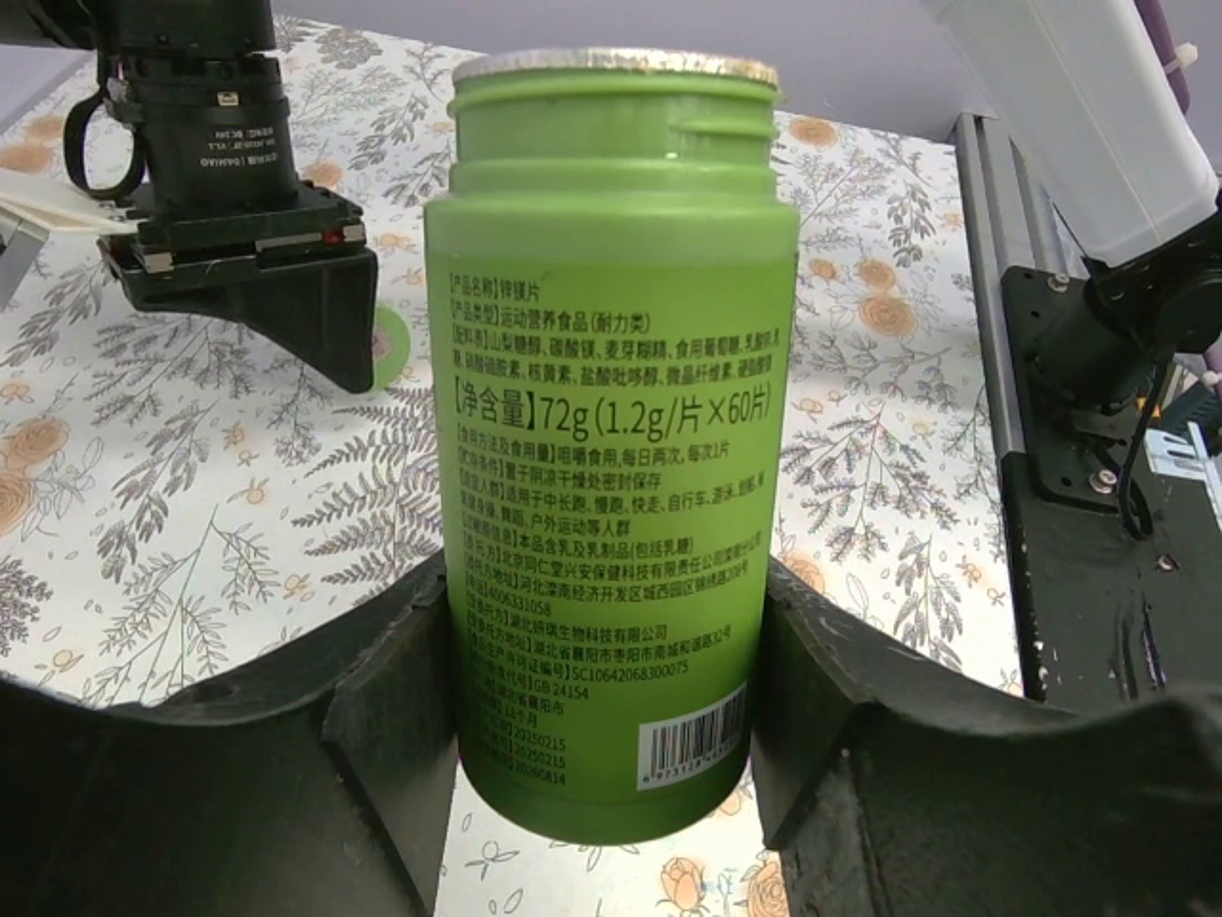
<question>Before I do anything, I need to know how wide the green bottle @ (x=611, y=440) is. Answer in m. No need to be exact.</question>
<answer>~0.05 m</answer>
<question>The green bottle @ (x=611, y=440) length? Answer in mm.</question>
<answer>~101 mm</answer>
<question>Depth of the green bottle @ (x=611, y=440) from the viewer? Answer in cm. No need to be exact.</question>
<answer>~9 cm</answer>
